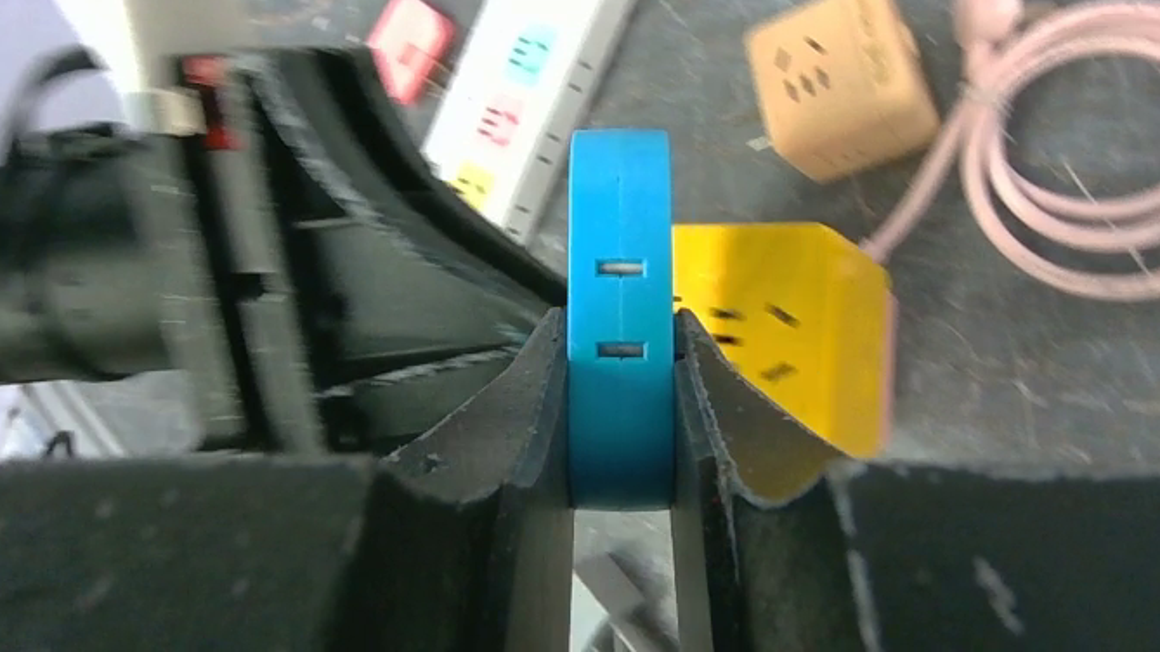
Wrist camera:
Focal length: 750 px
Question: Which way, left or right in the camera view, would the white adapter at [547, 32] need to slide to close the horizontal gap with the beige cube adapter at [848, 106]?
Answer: right

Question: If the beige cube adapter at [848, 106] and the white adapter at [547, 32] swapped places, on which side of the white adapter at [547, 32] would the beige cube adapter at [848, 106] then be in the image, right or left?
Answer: left

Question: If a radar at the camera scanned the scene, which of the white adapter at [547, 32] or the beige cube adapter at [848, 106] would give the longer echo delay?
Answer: the white adapter

